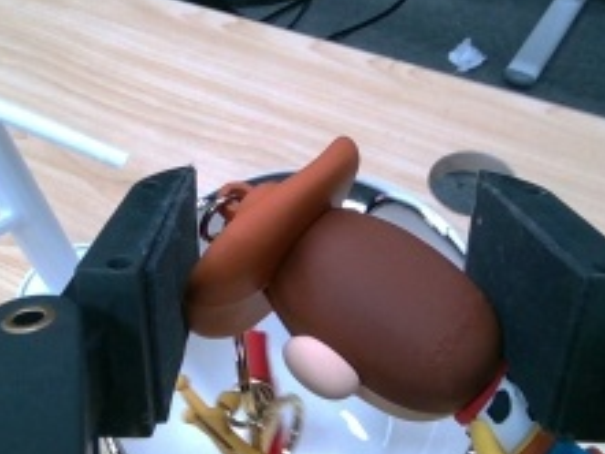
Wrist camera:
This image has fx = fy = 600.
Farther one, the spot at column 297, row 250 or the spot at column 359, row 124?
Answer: The spot at column 359, row 124.
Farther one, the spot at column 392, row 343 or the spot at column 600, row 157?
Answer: The spot at column 600, row 157.
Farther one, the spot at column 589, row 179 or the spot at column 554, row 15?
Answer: The spot at column 554, row 15.
